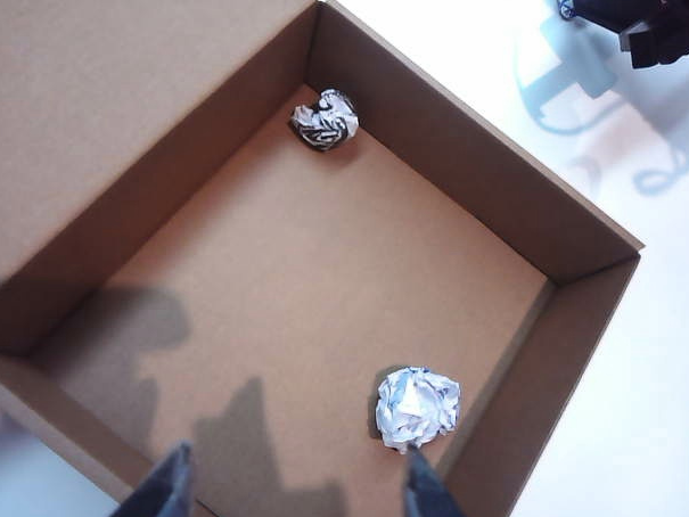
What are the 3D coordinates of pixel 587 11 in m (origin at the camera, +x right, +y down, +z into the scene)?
(0.155, -0.157, 0.329)

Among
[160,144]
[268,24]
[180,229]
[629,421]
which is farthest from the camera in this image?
[629,421]

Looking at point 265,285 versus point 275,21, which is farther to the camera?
point 265,285

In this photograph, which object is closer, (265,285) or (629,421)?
(265,285)

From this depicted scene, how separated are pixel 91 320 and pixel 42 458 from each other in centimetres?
5.9

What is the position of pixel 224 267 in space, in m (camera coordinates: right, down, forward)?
(-0.059, 0.004, 0.256)

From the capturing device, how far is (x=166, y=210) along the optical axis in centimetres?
24.9

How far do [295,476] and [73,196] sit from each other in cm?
15.1

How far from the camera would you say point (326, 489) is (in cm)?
23.8

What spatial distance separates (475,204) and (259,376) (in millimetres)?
149

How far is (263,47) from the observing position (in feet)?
0.750

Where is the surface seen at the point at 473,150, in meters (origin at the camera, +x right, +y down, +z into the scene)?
(0.065, -0.054, 0.260)

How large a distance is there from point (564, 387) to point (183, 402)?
16.5 centimetres

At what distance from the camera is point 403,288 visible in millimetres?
274

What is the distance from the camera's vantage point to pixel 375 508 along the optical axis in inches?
9.48

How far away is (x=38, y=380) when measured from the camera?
208 mm

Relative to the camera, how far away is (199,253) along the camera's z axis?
0.836 feet

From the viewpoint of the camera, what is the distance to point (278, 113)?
28.6cm

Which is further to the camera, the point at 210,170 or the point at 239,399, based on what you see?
the point at 210,170

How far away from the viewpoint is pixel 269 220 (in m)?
0.268

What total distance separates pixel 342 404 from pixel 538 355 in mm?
99

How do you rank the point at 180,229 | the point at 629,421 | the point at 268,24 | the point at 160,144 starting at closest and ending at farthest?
the point at 160,144 → the point at 268,24 → the point at 180,229 → the point at 629,421

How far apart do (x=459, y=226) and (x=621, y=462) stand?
0.153 m
